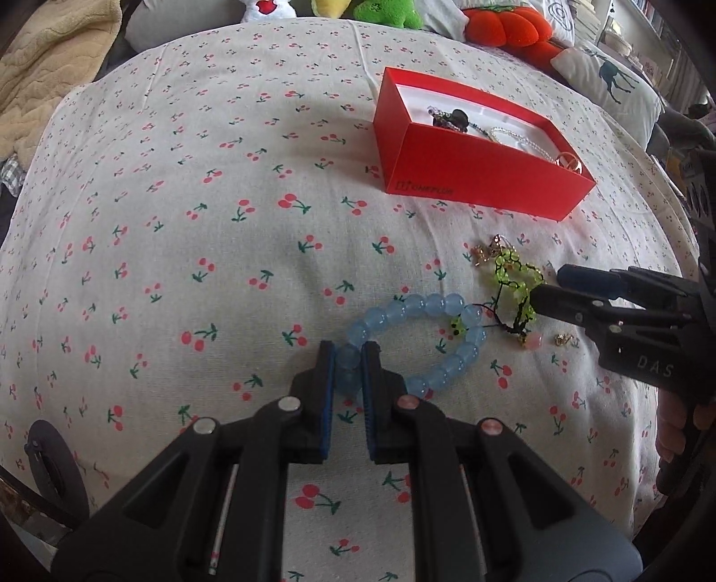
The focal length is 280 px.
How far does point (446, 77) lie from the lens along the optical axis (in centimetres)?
27.3

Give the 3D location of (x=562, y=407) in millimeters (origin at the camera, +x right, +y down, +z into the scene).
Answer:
(123, 71, 108)

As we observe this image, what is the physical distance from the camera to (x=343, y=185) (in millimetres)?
164

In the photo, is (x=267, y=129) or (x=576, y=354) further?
(x=267, y=129)

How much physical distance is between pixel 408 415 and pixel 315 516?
65 millimetres

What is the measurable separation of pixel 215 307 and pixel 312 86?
0.761 feet

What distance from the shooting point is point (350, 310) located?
0.129m

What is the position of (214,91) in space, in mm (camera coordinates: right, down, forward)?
(-139, -201, 215)

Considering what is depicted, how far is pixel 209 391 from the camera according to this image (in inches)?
4.11

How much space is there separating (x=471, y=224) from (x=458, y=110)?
78 millimetres

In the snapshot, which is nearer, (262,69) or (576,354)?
(576,354)

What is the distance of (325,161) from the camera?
0.564 ft

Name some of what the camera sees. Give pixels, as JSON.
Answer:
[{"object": "blue bead bracelet", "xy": [454, 358]}]

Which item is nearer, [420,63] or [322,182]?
[322,182]

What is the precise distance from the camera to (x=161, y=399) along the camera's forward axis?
9.8 cm

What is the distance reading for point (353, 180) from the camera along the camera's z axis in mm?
168

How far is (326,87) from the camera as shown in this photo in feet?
0.740

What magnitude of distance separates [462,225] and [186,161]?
7.91 inches
